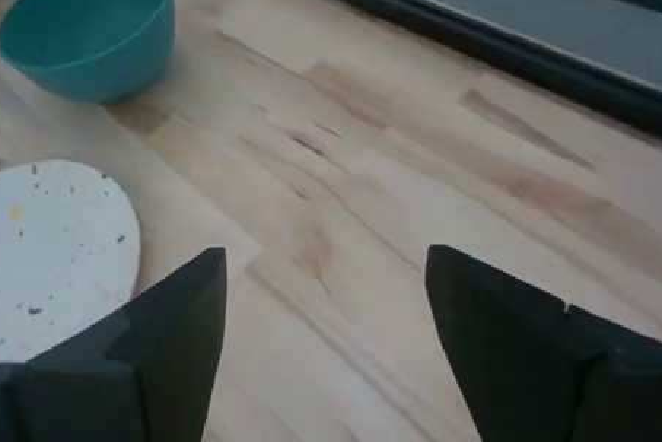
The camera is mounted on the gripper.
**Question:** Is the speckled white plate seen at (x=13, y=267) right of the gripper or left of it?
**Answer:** left

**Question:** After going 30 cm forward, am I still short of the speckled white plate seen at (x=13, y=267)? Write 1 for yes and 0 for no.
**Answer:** 0

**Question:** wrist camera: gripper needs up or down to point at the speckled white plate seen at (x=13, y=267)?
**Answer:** down

